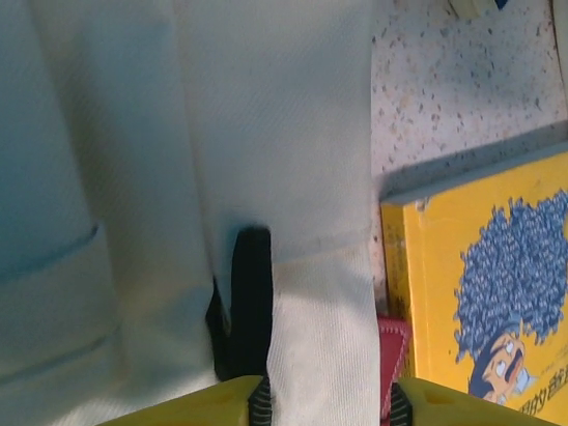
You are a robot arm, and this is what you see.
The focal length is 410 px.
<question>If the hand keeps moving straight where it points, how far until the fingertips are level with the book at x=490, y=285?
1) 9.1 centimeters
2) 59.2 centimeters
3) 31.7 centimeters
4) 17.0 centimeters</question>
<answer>1</answer>
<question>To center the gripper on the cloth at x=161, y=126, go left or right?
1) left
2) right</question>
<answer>1</answer>
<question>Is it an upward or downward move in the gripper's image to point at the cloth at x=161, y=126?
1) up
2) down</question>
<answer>1</answer>
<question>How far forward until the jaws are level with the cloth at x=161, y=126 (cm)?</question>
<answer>1.8 centimeters</answer>
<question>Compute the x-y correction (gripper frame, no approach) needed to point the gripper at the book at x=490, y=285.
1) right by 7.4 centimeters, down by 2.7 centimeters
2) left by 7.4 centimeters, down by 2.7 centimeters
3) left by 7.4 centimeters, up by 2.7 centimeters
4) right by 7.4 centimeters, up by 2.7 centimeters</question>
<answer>1</answer>
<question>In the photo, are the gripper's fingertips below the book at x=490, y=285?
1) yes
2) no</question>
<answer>1</answer>
